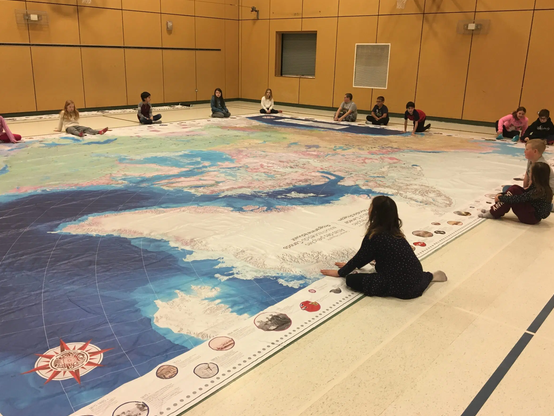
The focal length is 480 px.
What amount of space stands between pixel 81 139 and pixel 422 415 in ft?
25.5

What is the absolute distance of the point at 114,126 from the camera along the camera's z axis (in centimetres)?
993

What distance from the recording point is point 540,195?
428 cm

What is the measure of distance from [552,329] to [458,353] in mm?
679

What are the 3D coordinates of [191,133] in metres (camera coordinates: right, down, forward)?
(-1.65, -1.43, 9.18)

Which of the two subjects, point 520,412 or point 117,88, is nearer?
point 520,412

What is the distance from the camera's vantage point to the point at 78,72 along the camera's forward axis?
38.7 ft

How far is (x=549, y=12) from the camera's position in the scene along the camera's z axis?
32.4ft

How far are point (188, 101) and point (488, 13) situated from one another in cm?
832

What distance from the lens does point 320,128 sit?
10.3m

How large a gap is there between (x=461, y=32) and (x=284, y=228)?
892 centimetres

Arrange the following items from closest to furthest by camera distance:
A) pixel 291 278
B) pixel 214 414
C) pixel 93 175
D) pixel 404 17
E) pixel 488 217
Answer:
pixel 214 414 → pixel 291 278 → pixel 488 217 → pixel 93 175 → pixel 404 17

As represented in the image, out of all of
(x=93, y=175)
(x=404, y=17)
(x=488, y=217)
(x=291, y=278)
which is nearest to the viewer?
(x=291, y=278)

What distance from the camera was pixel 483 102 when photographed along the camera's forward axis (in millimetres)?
11048

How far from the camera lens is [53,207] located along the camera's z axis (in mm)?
4660

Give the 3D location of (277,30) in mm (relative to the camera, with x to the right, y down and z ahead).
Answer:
(8, -5324, 14440)

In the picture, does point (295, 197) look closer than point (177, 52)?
Yes

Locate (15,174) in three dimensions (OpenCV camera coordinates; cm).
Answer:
(-324, -42, 591)

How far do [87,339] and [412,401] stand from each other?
1656 millimetres

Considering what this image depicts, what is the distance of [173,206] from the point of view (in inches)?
187

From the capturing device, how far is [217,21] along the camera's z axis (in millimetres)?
14598

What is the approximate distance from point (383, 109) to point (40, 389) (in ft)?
32.6

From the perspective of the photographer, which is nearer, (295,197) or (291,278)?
(291,278)
